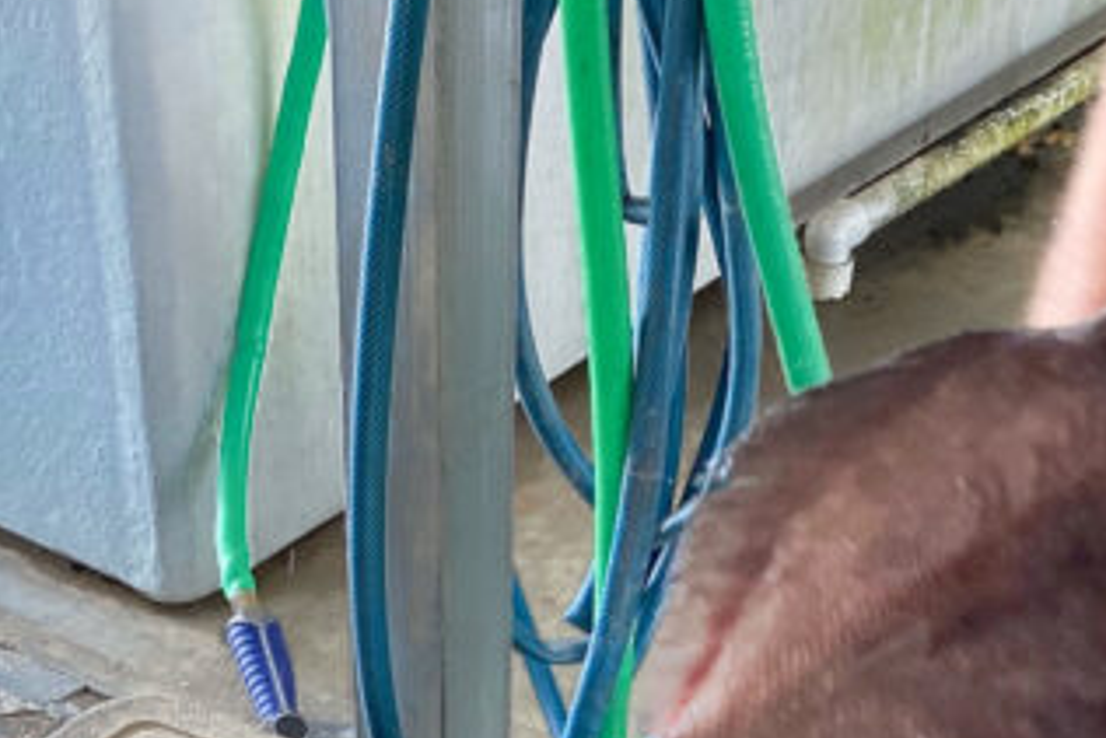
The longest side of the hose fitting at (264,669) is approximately 0.1 m.
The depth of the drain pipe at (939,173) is 2.6 m.
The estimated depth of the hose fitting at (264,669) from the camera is 1.9 m.
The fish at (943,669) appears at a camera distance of 1.1 m.
